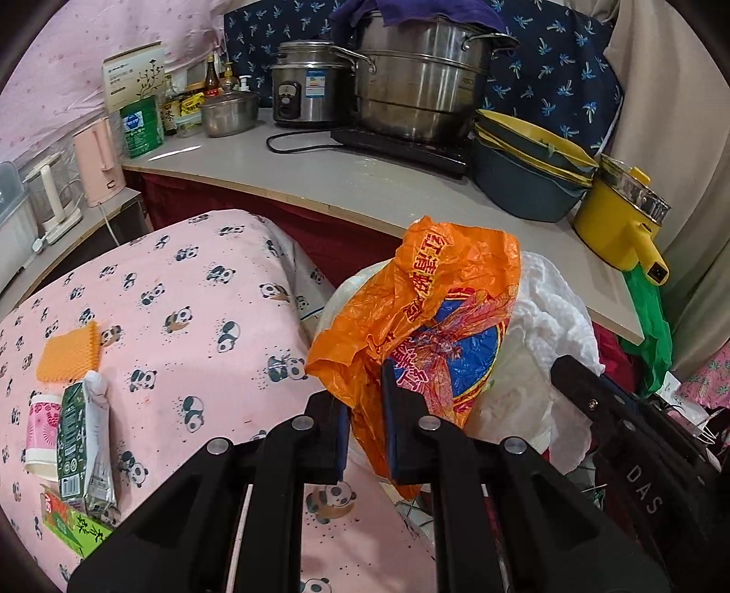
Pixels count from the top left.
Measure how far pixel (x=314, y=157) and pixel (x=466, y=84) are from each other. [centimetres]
32.7 cm
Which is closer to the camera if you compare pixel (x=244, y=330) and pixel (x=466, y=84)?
pixel (x=244, y=330)
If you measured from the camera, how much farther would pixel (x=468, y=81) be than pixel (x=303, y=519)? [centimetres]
23.6 cm
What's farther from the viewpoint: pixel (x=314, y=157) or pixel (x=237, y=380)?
pixel (x=314, y=157)
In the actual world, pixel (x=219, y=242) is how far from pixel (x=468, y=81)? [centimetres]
50.0 cm
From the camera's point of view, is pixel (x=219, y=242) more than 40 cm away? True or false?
false
